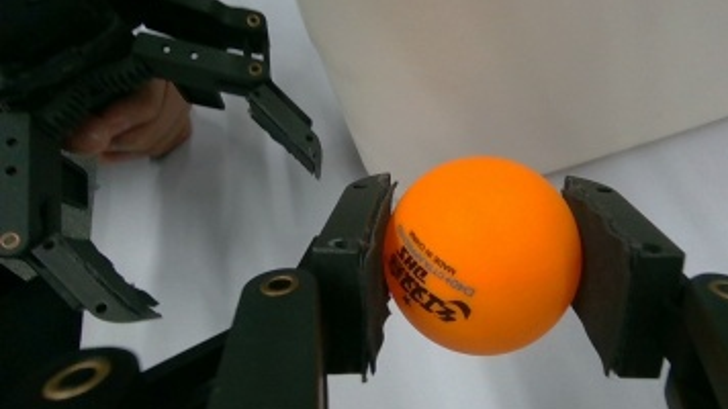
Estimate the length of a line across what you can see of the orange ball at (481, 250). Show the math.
True size ≈ 3.3 cm
Edges: (470, 157), (494, 352)
Size in pixels = sqrt((494 - 470)^2 + (352 - 157)^2) = 196 px
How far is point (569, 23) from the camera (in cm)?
13.3
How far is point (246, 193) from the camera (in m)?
0.242
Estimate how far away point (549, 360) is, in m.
0.192
